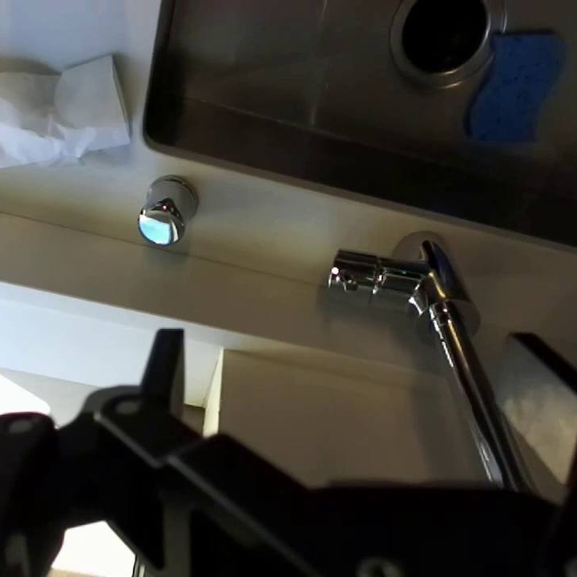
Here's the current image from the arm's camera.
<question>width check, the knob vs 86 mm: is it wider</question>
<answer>No.</answer>
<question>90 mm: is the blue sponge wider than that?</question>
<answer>No.</answer>
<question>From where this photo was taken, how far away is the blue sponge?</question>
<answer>608 mm.</answer>
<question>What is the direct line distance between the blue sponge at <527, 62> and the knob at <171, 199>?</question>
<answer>403 mm.</answer>
